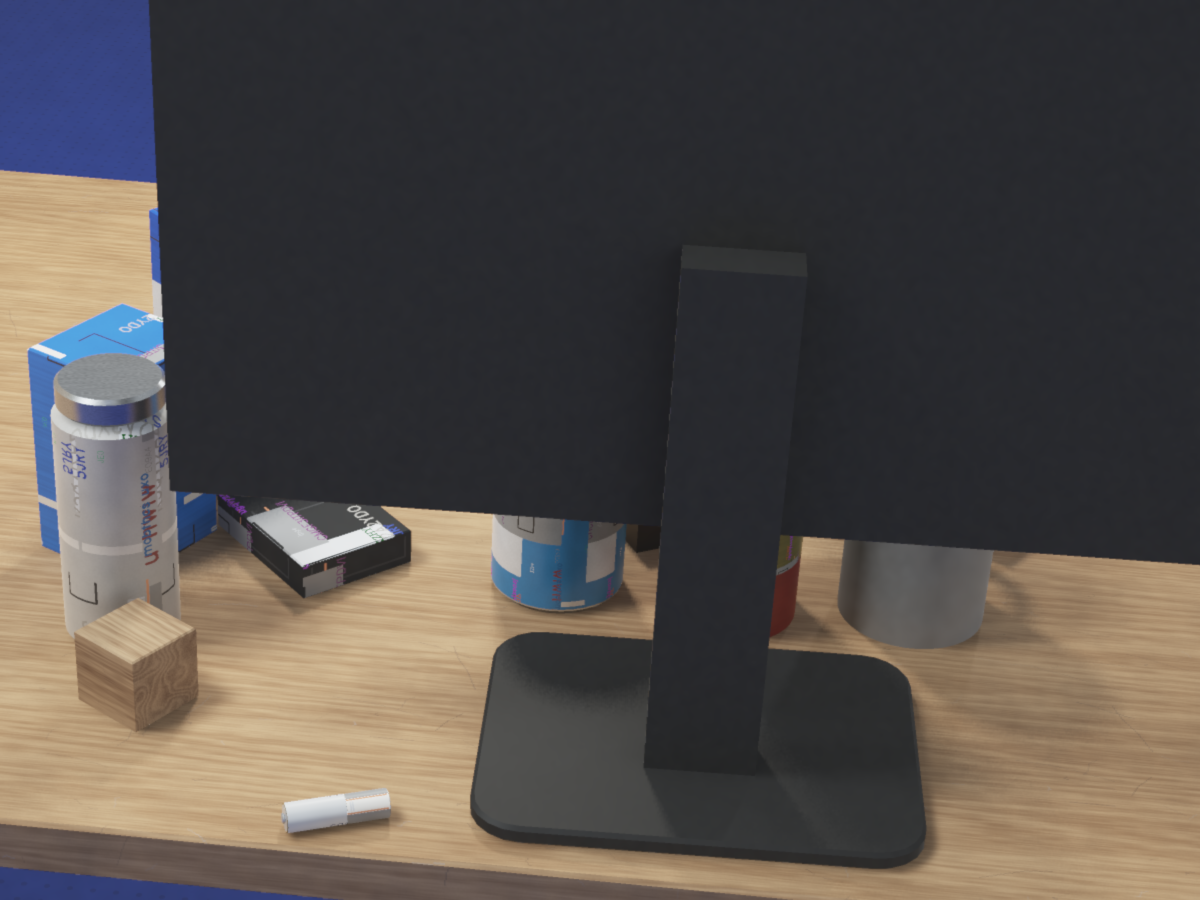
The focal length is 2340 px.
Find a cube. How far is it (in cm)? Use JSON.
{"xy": [136, 664], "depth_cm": 115.2}
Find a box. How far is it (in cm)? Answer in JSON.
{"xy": [316, 539], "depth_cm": 129.8}
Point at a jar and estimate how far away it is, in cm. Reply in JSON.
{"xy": [113, 487], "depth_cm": 117.4}
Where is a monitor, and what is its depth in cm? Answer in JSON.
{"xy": [693, 338], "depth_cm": 103.5}
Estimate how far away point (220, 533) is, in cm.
134.0
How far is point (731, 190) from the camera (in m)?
1.03
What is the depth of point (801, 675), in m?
1.23
